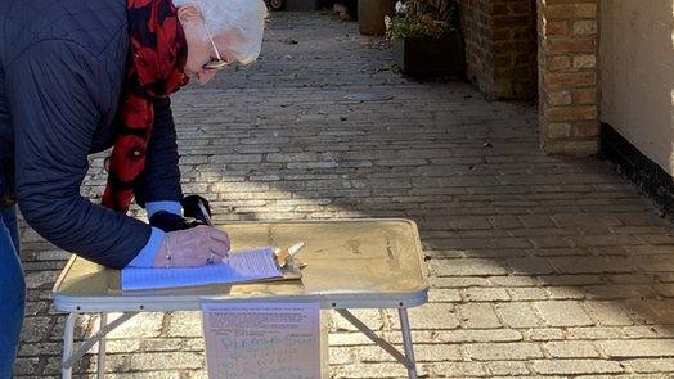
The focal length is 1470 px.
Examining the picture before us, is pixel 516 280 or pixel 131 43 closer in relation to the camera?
pixel 131 43

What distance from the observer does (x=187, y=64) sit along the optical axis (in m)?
3.16

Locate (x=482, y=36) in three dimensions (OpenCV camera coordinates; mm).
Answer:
(1091, -1145, 11046)

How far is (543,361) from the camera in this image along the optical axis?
201 inches

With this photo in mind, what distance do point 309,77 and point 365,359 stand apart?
7.35 metres

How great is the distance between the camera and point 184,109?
1077cm

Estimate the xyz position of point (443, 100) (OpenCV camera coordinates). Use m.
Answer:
(0.78, -0.66, 10.89)

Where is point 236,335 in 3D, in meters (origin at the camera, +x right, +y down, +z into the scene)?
(-0.22, 0.32, 3.16)

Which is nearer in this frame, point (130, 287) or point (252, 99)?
point (130, 287)

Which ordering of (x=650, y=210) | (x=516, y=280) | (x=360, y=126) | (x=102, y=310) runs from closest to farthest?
(x=102, y=310) → (x=516, y=280) → (x=650, y=210) → (x=360, y=126)

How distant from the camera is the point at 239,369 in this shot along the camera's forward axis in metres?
3.21

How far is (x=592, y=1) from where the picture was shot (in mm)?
8661

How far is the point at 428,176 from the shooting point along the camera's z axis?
8.20m

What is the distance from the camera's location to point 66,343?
3.39 m

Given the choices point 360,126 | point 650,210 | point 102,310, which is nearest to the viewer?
point 102,310

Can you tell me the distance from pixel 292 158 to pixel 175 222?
5178mm

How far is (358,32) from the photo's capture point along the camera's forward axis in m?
15.7

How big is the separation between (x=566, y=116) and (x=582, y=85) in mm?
202

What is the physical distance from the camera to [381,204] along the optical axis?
7.53m

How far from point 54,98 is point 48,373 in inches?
86.0

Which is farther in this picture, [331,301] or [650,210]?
[650,210]

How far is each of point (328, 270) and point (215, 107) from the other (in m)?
7.58

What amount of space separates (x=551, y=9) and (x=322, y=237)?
5.28 metres
